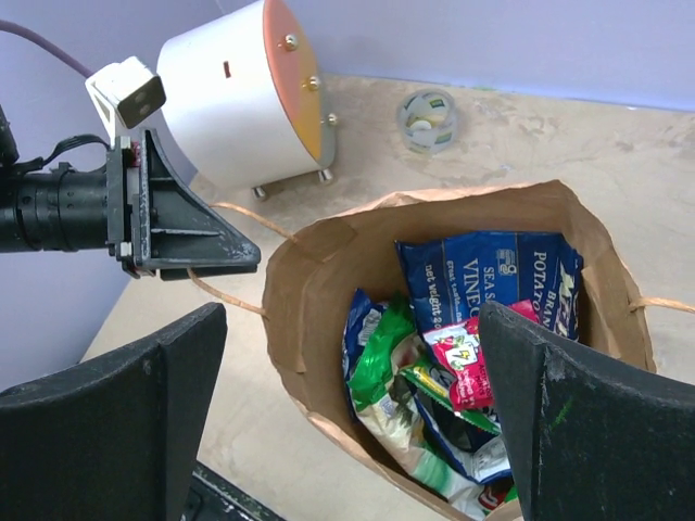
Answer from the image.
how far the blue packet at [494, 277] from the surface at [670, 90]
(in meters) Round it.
0.44 m

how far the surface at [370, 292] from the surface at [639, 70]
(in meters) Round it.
0.49 m

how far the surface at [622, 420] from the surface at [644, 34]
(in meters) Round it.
0.65 m

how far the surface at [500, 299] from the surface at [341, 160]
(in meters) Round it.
0.42 m

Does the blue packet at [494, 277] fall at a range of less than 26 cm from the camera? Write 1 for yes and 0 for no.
0

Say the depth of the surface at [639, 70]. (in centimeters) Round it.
57 cm

